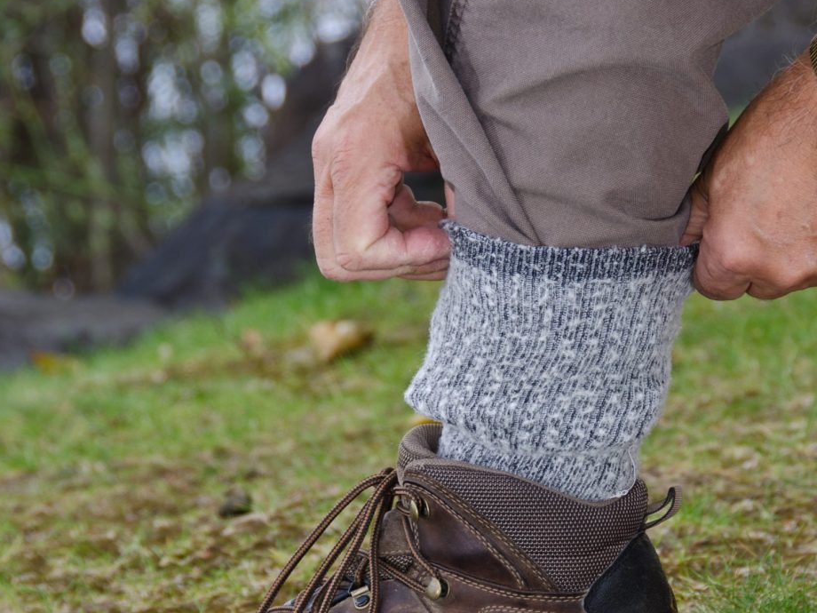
Input: the depth at the blurred rock @ x=256, y=209? Use mm. Format: JSON
Output: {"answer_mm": 2945}
